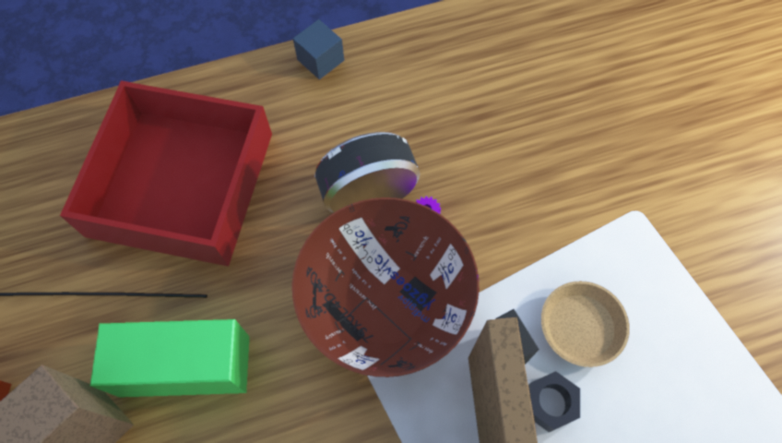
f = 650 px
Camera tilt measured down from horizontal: 66 degrees
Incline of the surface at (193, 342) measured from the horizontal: 0 degrees
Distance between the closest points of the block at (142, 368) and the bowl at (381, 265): 4.6 cm
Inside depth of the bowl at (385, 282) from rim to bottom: 5.9 cm
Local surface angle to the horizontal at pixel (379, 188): 90 degrees
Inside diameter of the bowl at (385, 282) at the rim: 13.9 cm
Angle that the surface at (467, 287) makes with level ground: 65 degrees
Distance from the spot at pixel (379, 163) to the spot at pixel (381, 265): 9.7 cm
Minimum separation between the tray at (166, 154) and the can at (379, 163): 6.2 cm
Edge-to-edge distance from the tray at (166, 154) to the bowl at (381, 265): 7.2 cm
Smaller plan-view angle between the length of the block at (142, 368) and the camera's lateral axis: 2 degrees
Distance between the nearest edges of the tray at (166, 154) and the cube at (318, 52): 7.5 cm
